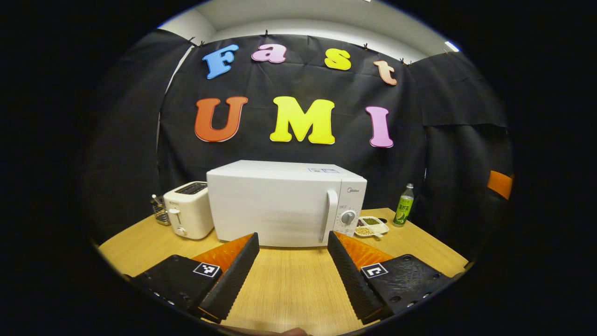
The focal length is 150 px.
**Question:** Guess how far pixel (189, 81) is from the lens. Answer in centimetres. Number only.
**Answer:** 59.1

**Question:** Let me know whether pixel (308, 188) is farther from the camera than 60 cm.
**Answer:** No

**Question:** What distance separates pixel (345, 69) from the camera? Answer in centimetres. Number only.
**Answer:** 72.3

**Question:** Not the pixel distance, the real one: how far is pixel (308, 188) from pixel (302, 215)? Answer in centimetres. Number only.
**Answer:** 8.1

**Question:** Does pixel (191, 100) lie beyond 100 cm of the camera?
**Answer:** No

